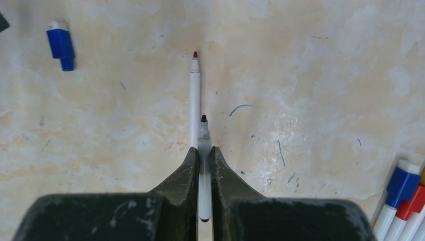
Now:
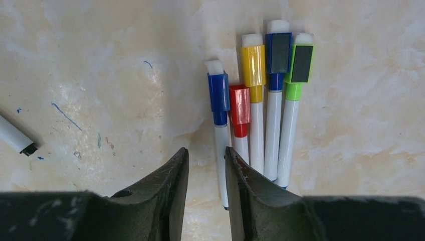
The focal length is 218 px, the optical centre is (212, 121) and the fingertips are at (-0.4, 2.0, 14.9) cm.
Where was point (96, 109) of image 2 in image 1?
[304, 156]
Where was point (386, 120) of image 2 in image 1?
out of view
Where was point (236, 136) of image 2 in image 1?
[398, 217]
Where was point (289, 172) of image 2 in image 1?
out of view
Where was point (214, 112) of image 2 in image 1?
[390, 193]
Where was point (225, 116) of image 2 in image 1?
[399, 200]
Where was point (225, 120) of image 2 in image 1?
[397, 203]
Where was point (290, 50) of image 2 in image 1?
out of view
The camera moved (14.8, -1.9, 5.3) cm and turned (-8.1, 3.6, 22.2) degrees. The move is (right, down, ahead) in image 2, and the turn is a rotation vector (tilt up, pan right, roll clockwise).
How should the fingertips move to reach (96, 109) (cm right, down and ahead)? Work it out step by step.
Same point in image 1: (304, 156)
Lens distortion: small
Without the rotation = (304, 156) rotated by (8.1, -3.6, -22.2) degrees = (289, 92)
Shift in x = 289 - 96 = 193 px
Pixels from centre = 289 - 212 = 77 px
Depth = (focal length * move right - pixels from centre * move ahead) / shift = (218 * 14.8 - 77 * 5.3) / 193 = (3226.4 - 408.1) / 193 = 2818.3 / 193 = 14.6 cm
Right of the camera = (x - centre x) * depth / focal length = (96 - 212) * 14.6 / 218 = -7.8 cm
Down from the camera = (y - centre y) * depth / focal length = (109 - 121) * 14.6 / 218 = -0.8 cm
Offset = (right, down, depth) - fingertips = (-7.8, -0.8, 14.6) - (-0.4, 2.0, 14.9) = (-7.4, -2.8, -0.3) cm
Between the fingers? no
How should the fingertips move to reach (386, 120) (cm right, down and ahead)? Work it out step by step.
Same point in image 1: out of view, so can't triangulate
Depth ~ 16.3 cm
Right of the camera ~ 13.2 cm
Down from the camera ~ -0.1 cm
Offset = (right, down, depth) - fingertips = (13.2, -0.1, 16.3) - (-0.4, 2.0, 14.9) = (13.6, -2.1, 1.4) cm
Between the fingers? no
